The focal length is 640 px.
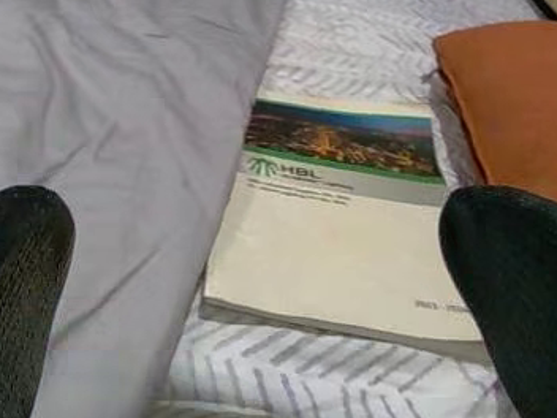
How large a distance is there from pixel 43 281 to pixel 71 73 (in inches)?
19.35

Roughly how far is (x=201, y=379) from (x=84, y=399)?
2.76 inches

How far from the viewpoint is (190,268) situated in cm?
43.5

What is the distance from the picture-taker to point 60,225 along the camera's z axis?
9.8 centimetres

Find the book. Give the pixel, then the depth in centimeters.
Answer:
(337, 219), 51.0 centimeters

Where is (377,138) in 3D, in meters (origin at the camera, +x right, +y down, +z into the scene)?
(0.093, -0.067, 0.617)

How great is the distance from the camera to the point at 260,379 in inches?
15.86

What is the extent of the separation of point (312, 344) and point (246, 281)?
0.197ft

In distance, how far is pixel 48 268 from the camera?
0.299ft

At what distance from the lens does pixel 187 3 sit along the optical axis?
731mm

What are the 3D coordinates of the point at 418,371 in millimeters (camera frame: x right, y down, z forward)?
(88, 103, 428)

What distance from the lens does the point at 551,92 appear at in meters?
0.561

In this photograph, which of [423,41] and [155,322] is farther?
[423,41]

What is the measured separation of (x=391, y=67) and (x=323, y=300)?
16.04 inches

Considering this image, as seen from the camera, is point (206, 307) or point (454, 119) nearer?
point (206, 307)

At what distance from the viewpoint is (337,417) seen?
402mm

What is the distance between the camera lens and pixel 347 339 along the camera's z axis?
1.413 ft

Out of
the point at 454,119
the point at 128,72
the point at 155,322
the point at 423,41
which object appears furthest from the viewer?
the point at 423,41
